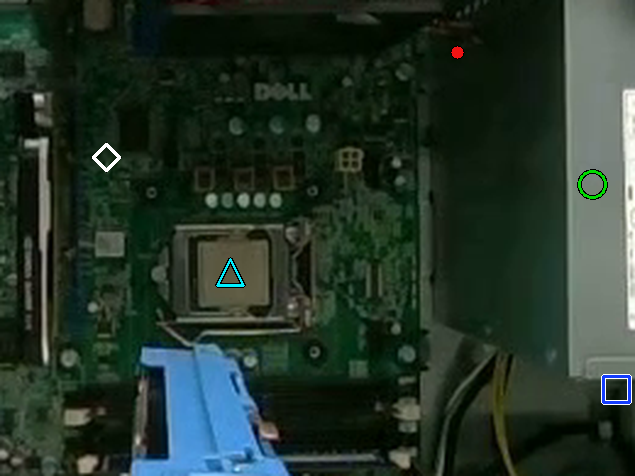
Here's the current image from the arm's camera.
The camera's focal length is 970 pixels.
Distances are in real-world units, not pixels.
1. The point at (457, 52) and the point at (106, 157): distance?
About 163mm
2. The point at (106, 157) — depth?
About 437mm
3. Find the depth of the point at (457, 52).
About 433mm
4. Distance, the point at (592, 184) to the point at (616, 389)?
About 195mm
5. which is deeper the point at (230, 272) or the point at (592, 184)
The point at (230, 272)
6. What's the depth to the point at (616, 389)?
About 494mm
